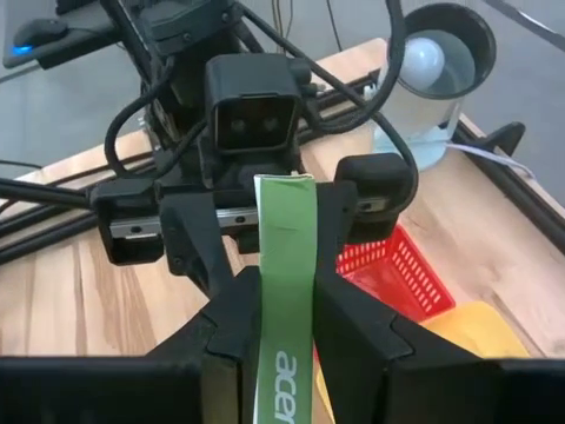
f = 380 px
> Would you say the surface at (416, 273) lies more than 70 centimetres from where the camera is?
no
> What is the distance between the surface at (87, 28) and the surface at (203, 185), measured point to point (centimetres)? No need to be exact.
It comes to 80 centimetres.
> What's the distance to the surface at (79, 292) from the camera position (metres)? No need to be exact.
Estimated at 0.51 metres.
